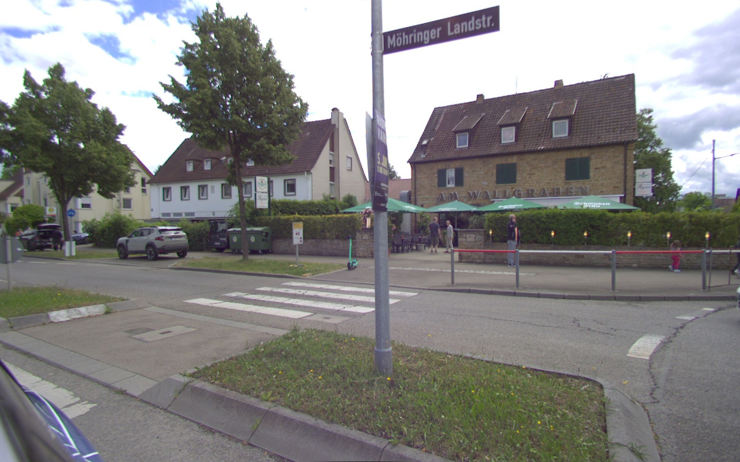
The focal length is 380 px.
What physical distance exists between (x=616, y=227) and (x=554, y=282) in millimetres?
4954

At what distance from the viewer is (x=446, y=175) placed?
1183 inches

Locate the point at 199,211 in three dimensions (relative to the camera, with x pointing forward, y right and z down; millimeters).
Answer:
(38594, -16506, -1768)

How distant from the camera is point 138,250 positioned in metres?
19.2

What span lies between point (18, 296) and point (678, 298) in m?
13.4

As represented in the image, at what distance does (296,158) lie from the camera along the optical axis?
17.3 m

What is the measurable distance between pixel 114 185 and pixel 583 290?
26.1m

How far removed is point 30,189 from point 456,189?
5182 cm

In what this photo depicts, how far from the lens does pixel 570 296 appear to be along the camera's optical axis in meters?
8.44

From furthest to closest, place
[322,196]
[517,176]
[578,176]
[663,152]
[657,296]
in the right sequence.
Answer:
1. [663,152]
2. [322,196]
3. [517,176]
4. [578,176]
5. [657,296]

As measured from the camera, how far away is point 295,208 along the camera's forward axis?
25.8 m

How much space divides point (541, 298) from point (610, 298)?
140 centimetres

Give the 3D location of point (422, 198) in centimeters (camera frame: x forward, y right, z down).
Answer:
(3106, 468, -247)

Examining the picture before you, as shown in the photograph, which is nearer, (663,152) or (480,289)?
(480,289)

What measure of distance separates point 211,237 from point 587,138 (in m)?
24.8

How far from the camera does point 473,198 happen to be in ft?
94.6

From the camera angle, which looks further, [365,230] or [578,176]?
[578,176]

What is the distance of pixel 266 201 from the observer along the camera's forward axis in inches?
852

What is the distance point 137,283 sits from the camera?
1094 centimetres

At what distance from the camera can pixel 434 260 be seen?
1592 cm

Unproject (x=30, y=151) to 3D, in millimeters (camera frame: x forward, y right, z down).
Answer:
(20574, -17872, -4076)

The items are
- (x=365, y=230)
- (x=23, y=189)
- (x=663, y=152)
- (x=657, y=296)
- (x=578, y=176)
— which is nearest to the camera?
(x=657, y=296)

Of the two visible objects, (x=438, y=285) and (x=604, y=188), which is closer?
(x=438, y=285)
